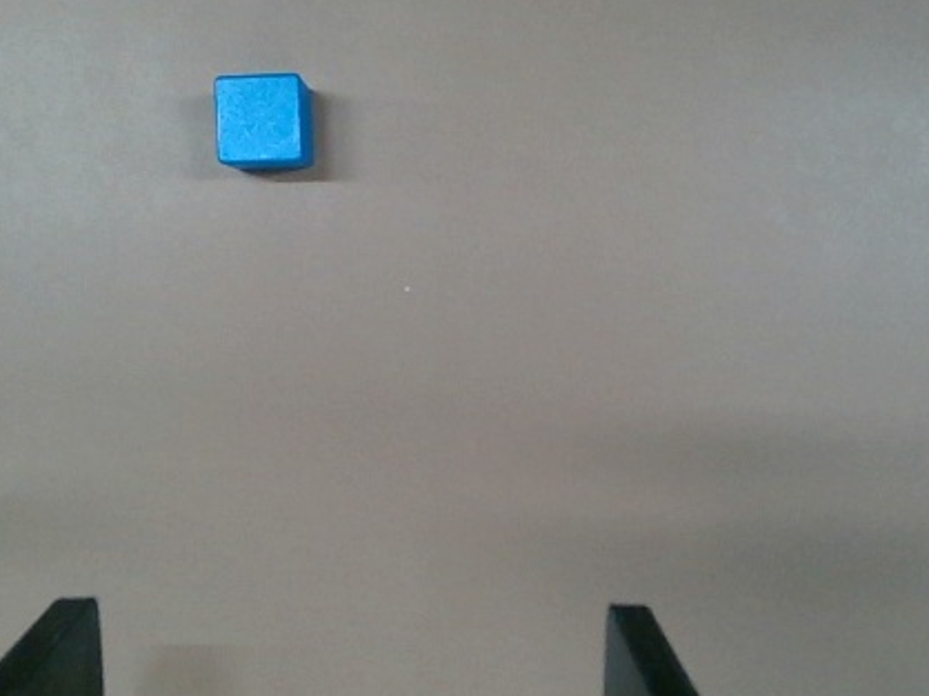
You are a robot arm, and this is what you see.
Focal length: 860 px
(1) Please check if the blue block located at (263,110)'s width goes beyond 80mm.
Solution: No.
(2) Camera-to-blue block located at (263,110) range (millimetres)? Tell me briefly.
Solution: That's 486mm.
